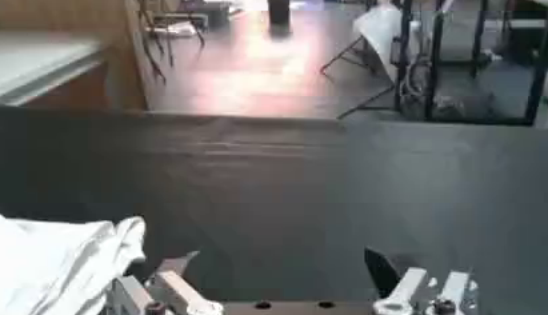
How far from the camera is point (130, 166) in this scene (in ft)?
1.625

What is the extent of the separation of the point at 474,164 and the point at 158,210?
0.327 m

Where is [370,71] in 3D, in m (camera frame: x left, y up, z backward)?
(-0.751, 0.675, -3.427)

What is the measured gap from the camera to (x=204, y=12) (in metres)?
5.463

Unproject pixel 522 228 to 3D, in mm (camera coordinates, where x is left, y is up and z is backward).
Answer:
(-207, -60, -366)

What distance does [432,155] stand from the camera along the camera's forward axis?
0.480 m

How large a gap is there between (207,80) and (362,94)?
4.033 ft

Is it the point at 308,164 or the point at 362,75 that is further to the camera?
the point at 362,75

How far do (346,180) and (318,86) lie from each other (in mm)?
2804

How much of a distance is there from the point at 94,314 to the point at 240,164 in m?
0.227

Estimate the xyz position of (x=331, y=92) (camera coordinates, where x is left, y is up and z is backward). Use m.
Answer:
(-0.399, 0.452, -3.055)

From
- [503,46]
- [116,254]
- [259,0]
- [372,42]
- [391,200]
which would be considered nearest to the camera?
[116,254]

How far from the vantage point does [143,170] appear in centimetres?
48.4

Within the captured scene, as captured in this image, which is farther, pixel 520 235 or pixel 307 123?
pixel 307 123

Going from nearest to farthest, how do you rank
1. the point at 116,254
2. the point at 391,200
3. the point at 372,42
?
the point at 116,254 → the point at 391,200 → the point at 372,42

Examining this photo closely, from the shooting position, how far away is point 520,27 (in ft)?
11.541

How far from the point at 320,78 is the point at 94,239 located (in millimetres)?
3097

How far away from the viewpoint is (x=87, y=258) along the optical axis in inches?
13.54

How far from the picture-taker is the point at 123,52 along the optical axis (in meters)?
1.187

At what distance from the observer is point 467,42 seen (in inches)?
148.76

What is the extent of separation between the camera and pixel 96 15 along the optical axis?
130.8 centimetres

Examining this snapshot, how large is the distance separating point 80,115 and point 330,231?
0.441 metres
